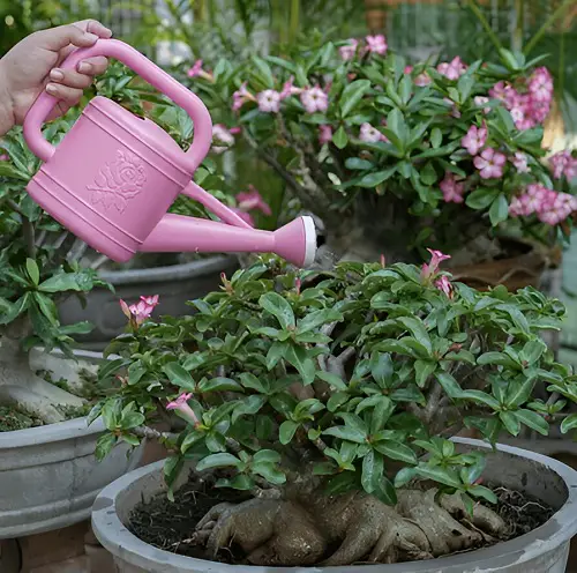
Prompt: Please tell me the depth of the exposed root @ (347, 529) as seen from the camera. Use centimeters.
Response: Looks like 198.0 centimeters.

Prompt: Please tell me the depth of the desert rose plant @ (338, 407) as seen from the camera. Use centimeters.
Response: Looks like 190.8 centimeters.

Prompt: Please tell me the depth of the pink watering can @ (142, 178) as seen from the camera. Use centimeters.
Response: Looks like 178.3 centimeters.

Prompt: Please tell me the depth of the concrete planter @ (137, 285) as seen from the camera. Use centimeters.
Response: Looks like 306.2 centimeters.

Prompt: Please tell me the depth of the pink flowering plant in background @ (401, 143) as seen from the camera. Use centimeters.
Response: Looks like 279.4 centimeters.

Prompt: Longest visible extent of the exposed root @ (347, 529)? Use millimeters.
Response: Maybe 347 millimeters.

